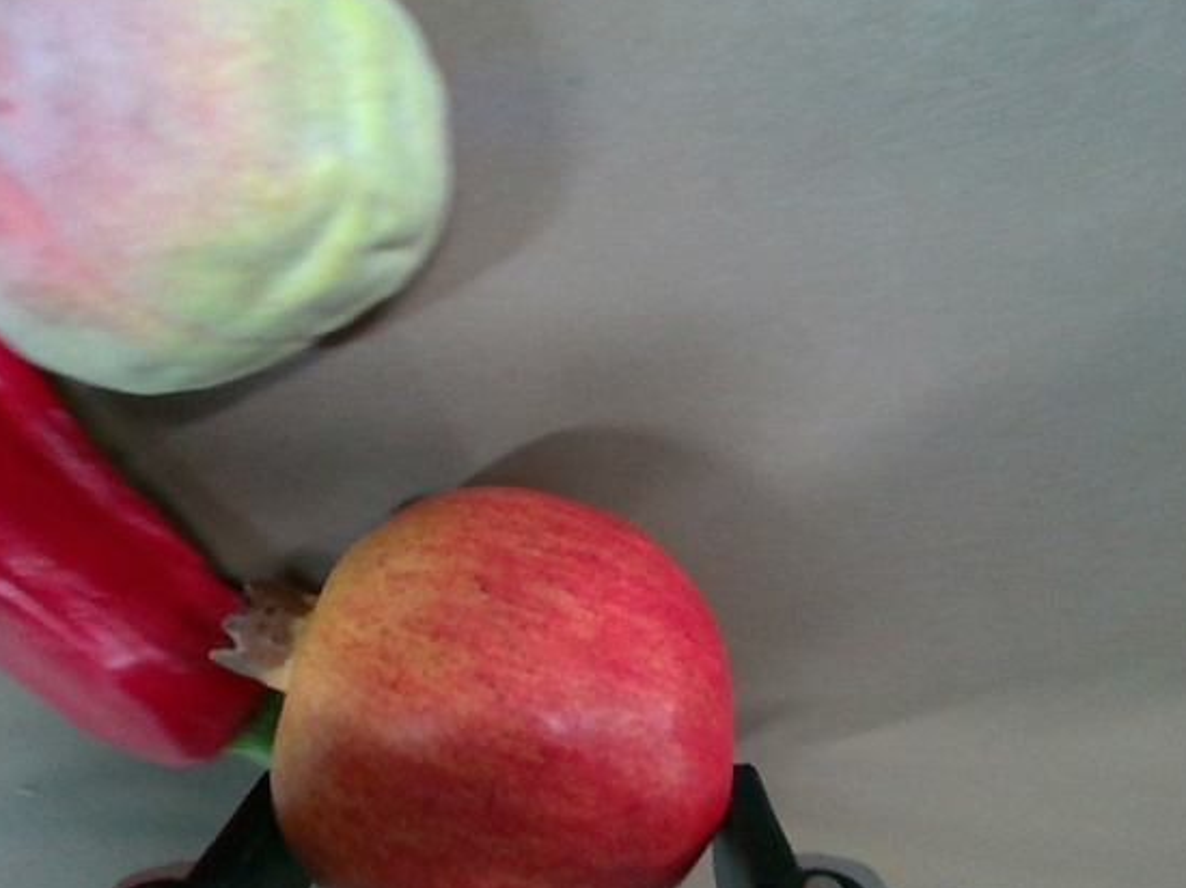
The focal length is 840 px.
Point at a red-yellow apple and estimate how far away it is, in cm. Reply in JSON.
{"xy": [509, 714], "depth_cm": 11.0}
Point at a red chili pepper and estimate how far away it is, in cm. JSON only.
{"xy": [24, 552], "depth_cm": 14.8}
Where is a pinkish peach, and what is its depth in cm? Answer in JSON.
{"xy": [154, 164], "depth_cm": 9.6}
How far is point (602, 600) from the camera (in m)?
0.12
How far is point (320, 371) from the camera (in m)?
0.16
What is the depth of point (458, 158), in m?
0.15
